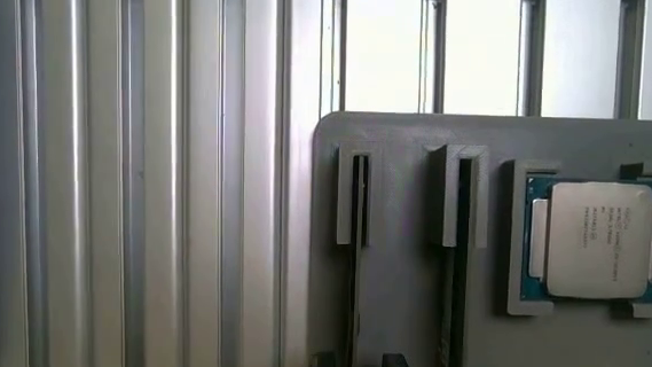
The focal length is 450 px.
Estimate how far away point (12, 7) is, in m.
0.182
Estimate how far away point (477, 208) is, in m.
0.154
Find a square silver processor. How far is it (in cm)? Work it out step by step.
Pixel: (601, 221)
Endpoints: (596, 299), (603, 182)
Size in the image = sqrt((603 - 596)^2 + (299 - 182)^2) = 117 px
True size: about 4.3 cm
Depth = focal length * true size / size in the image = 450 * 4.3 / 117 = 16.5 cm
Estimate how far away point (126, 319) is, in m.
0.188
